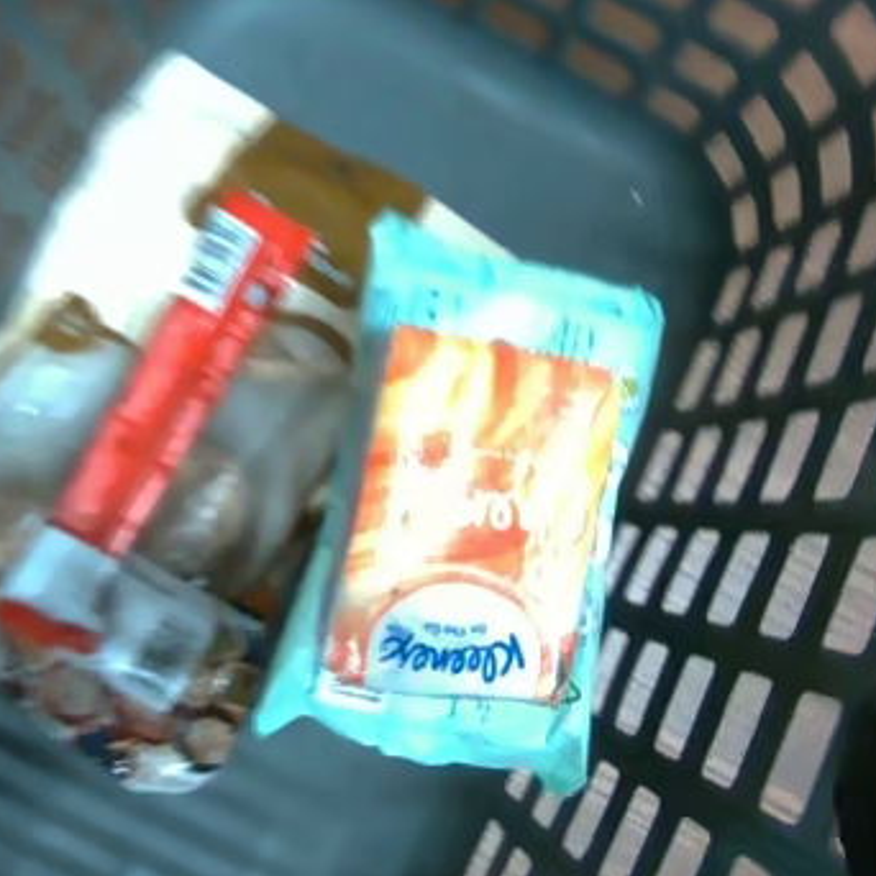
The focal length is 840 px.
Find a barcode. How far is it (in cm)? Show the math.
Position in the image: (224, 247)
Edge pixels: (198, 300), (238, 220)
Size in pixels = sqrt((238 - 198)^2 + (300 - 220)^2) = 89 px
Physical size: about 3.0 cm
Distance from the camera = focal length * physical size / size in pixels = 840 * 3.0 / 89 = 28.3 cm
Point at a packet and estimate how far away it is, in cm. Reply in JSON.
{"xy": [436, 657], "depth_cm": 17.2}
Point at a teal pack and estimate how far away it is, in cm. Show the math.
Position in the image: (459, 293)
Edge pixels: (417, 759), (515, 259)
Size in pixels = sqrt((515 - 417)^2 + (759 - 259)^2) = 510 px
Physical size: about 12.5 cm
Distance from the camera = focal length * physical size / size in pixels = 840 * 12.5 / 510 = 20.6 cm
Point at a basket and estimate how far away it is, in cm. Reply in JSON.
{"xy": [874, 157], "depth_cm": 24.4}
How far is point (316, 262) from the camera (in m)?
0.284
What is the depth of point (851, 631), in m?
0.174
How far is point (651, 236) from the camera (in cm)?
32.6
